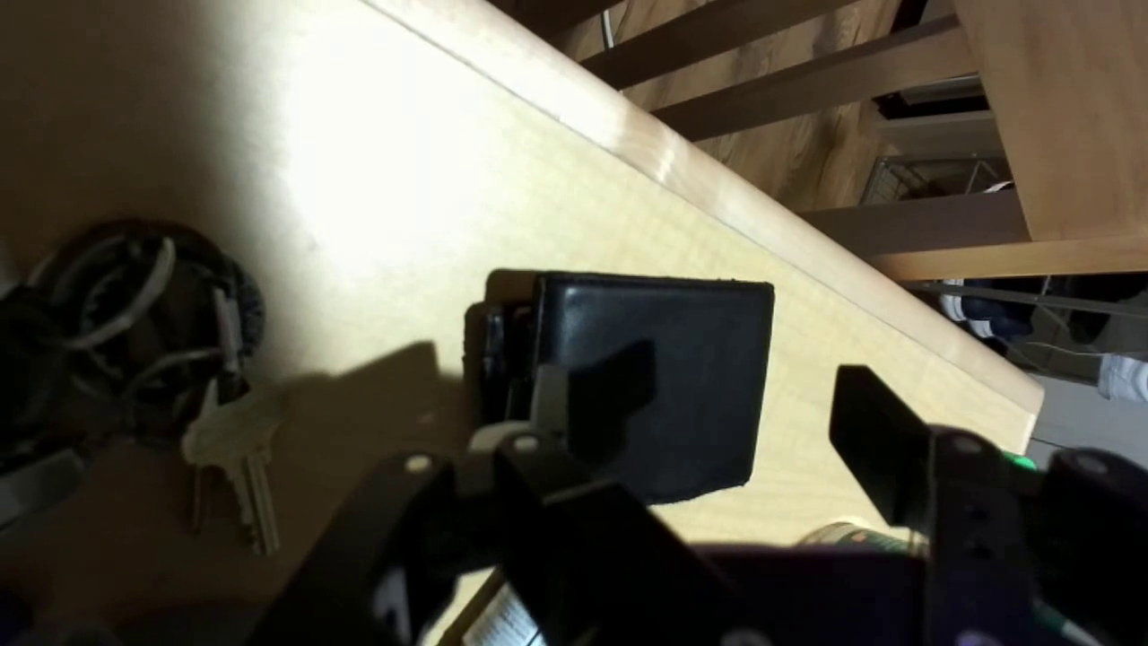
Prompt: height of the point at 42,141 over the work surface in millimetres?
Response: Its height is 0 millimetres.

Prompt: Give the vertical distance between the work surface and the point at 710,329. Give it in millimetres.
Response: It's 37 millimetres up.

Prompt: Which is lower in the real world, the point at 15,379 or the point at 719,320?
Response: The point at 15,379 is lower.

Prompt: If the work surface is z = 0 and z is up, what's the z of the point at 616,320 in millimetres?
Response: It's 33 millimetres up.

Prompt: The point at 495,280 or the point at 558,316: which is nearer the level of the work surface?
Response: It's the point at 495,280.

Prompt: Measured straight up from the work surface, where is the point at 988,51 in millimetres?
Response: Its height is 48 millimetres.

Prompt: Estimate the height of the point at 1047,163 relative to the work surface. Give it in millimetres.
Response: It's 58 millimetres up.

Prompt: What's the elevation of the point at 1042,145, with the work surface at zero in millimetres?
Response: Its height is 58 millimetres.

